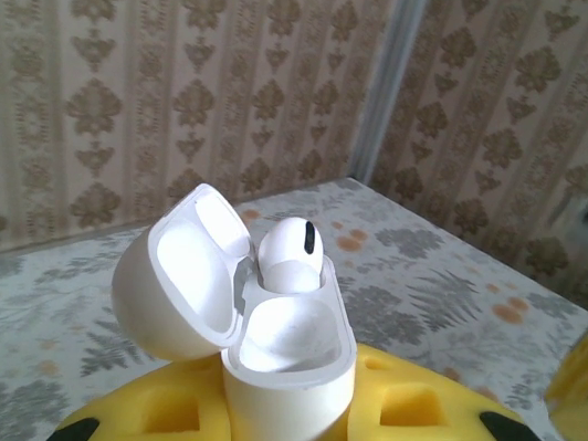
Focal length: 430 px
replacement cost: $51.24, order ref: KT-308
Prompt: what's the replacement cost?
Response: $51.24

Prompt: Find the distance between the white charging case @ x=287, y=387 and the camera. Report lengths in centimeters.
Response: 5.9 centimeters

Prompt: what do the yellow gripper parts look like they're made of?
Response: they look like they're made of plastic.

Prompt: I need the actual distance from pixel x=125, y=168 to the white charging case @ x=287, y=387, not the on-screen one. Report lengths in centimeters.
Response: 57.9 centimeters

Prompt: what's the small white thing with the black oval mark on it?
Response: a wireless earbud

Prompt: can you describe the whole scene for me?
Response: a yellow gripper is at an open white earbud case with one earbud sitting in it and the other slot empty. behind it is a surface covered in a pale floral and leaf pattern, in a corner with beige and brown patterned wallpaper.

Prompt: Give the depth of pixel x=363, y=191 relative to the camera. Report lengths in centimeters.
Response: 86.0 centimeters

